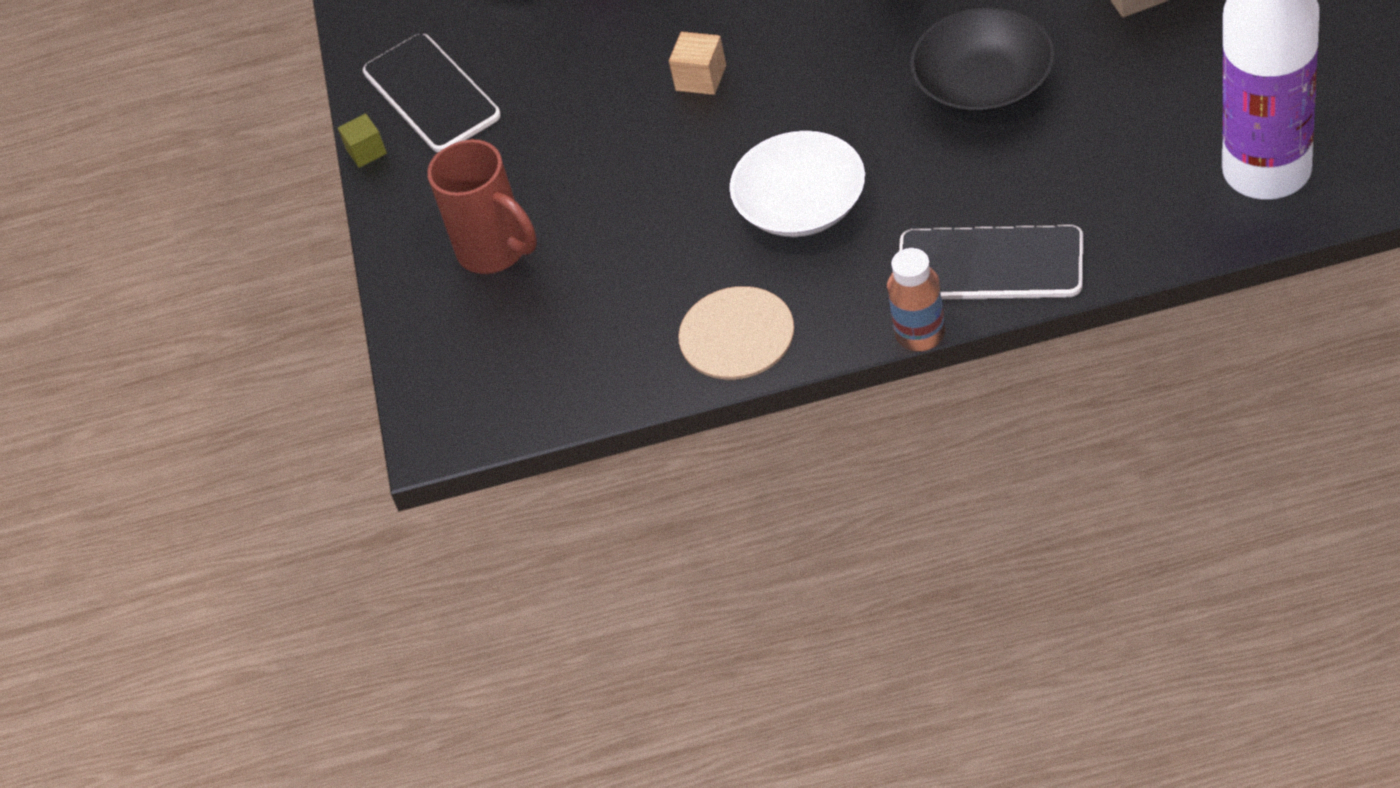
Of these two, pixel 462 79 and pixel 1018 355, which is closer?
pixel 462 79

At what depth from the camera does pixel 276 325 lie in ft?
10.428

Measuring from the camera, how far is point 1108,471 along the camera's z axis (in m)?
2.838

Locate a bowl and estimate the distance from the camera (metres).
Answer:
[982, 59], 2.315 metres

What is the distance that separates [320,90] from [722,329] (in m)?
1.425

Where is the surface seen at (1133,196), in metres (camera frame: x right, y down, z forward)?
(0.379, -0.173, 2.189)

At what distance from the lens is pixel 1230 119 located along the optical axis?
211.6 centimetres

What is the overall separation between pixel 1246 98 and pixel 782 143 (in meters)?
0.419

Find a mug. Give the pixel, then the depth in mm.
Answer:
[479, 207], 2187 mm

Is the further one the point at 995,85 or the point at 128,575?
the point at 128,575

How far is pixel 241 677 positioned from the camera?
285.4cm

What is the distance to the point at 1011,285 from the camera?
7.015ft

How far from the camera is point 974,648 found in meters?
2.724

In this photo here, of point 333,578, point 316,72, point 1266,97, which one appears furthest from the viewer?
point 316,72

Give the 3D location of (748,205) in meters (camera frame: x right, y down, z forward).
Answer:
(0.043, -0.168, 2.231)

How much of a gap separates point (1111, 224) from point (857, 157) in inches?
9.11

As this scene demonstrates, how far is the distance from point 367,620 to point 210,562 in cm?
22.4

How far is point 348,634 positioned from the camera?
112.87 inches

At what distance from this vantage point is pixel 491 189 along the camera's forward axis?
218.1cm
